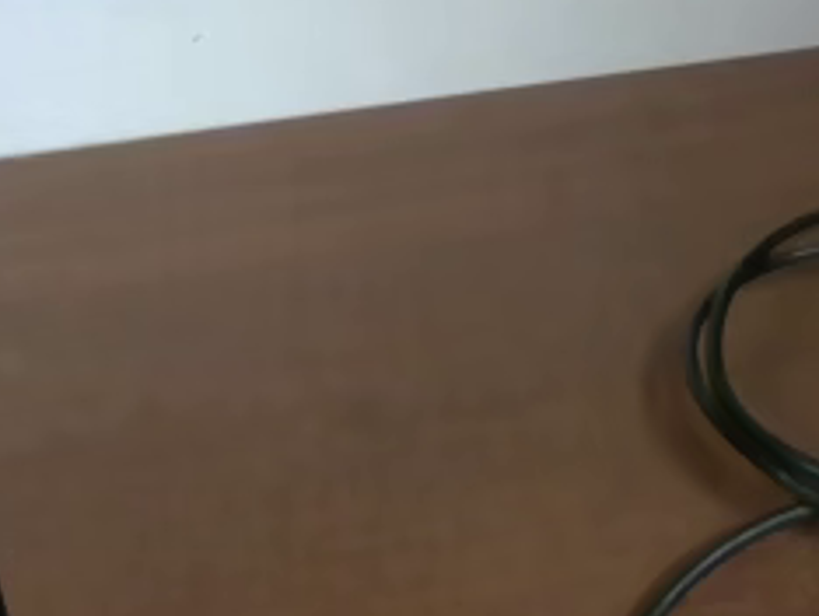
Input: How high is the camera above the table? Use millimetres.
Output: 248 mm
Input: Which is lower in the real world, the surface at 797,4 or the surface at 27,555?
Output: The surface at 27,555
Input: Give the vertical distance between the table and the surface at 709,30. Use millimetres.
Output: 18 mm
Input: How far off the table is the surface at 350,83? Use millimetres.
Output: 15 mm
